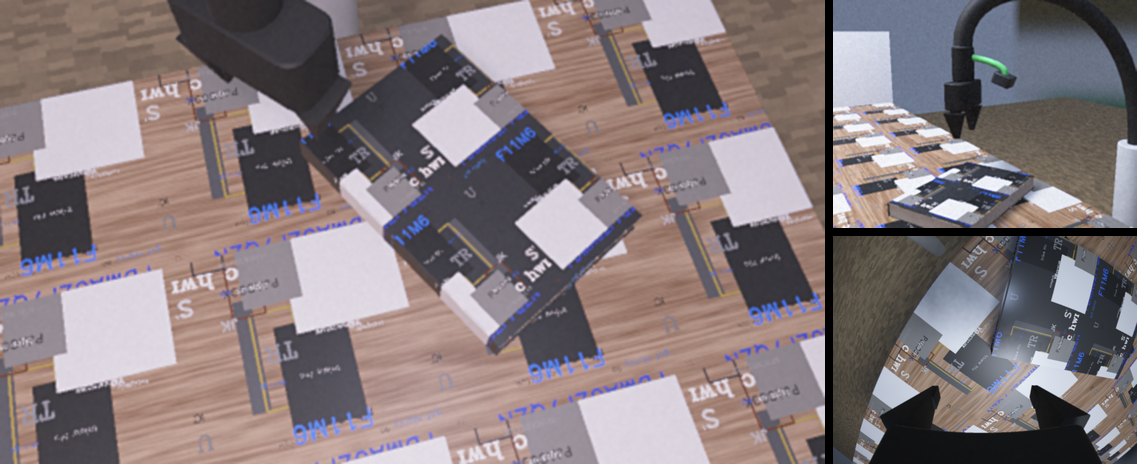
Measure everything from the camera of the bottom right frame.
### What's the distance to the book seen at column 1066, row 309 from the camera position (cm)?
I'd estimate 17.0 centimeters.

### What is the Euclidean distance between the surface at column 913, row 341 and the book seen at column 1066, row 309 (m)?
About 0.207 meters, straight-line.

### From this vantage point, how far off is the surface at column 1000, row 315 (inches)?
That's 7.7 inches.

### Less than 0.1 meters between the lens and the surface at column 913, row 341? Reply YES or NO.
NO

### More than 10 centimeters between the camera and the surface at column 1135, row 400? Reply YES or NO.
YES

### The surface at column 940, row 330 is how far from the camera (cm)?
The surface at column 940, row 330 sits about 20.3 centimeters away.

